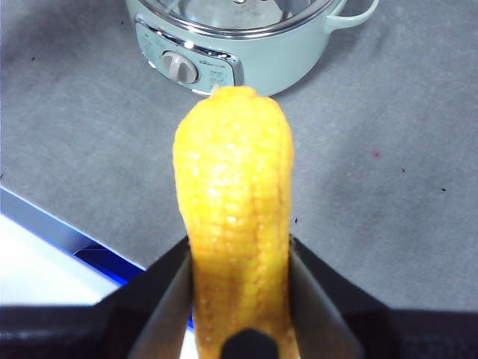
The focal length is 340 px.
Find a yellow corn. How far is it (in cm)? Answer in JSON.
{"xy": [235, 194], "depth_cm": 9.8}
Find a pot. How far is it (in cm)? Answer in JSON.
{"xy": [284, 60], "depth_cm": 35.0}
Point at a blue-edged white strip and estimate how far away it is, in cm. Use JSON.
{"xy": [65, 256], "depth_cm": 37.5}
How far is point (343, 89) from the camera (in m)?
0.445
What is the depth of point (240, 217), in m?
0.099
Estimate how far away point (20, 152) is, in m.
0.398
